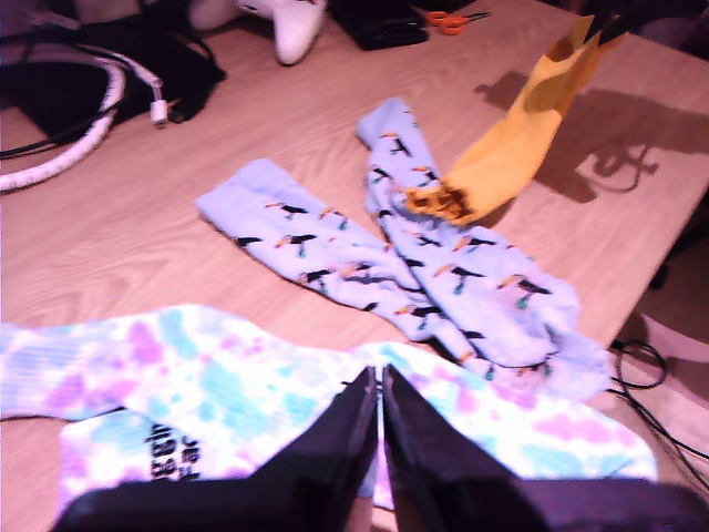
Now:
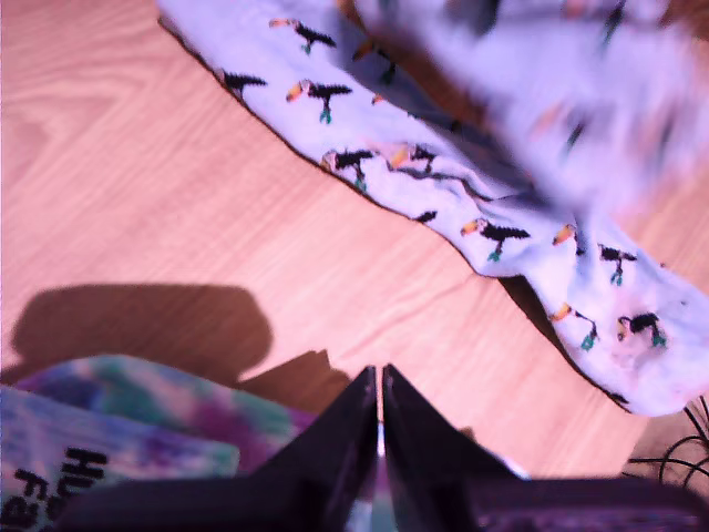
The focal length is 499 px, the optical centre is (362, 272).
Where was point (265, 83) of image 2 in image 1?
[262, 240]
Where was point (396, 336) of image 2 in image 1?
hidden
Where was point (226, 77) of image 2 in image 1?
[238, 239]
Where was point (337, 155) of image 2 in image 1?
[307, 275]
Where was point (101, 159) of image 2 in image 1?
[158, 294]
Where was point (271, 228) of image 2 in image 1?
[263, 324]
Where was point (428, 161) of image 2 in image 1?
[366, 270]
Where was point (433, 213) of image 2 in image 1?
[375, 304]
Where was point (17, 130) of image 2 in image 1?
[110, 283]
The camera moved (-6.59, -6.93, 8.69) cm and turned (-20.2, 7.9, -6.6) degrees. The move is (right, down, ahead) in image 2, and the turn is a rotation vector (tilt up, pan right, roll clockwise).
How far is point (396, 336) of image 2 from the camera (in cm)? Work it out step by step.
In image 1: hidden, so can't triangulate
Depth by eye ≈ 21.1 cm
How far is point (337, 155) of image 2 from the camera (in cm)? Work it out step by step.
In image 1: (307, 275)
Lens distortion: small
Without the rotation = (307, 275) rotated by (20.2, -7.9, 6.6) degrees = (240, 78)
Disparity in x = 240 − 337 = -97 px
Pixels from centre = 240 − 362 = -122 px
Depth = (focal length × move right − pixels from centre × move ahead) ÷ disparity = (499 × (-6.59) − (-122) × 8.69) ÷ (-97) = (-3288.41 − (-1060.18)) ÷ (-97) = -2228.23 ÷ (-97) = 23.0 cm
